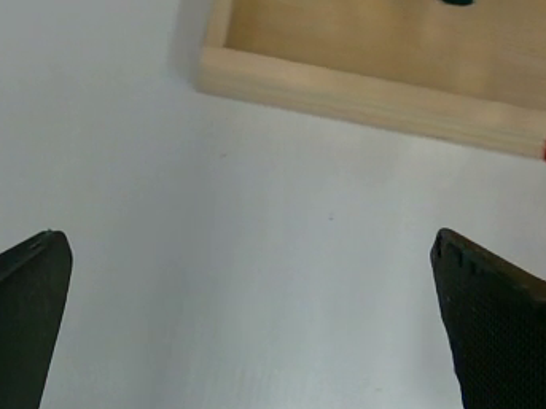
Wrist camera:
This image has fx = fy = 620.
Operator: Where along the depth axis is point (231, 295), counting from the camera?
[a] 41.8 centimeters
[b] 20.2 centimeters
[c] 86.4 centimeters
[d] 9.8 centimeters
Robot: [a]
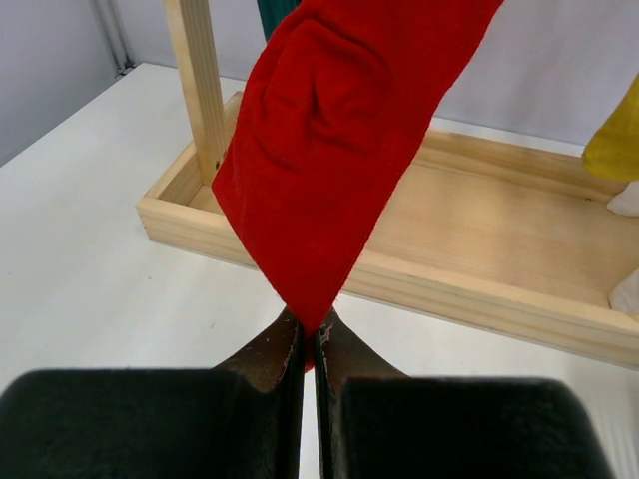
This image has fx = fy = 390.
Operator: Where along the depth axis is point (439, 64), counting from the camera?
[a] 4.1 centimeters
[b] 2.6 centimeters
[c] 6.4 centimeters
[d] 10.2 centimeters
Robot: [d]
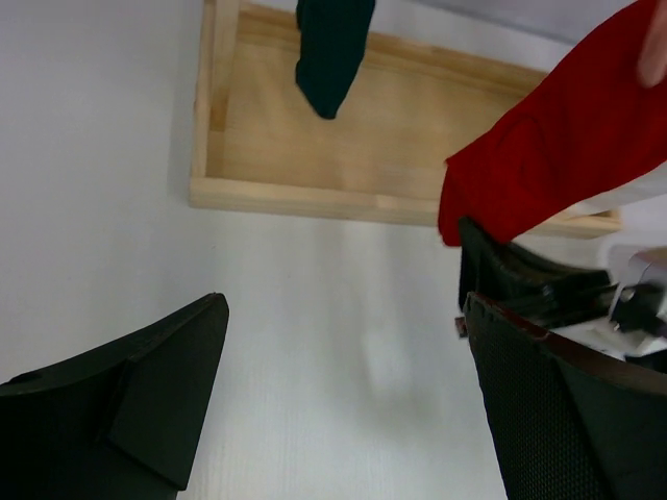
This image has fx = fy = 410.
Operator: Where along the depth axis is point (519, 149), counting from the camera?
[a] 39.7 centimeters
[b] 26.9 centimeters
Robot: [b]
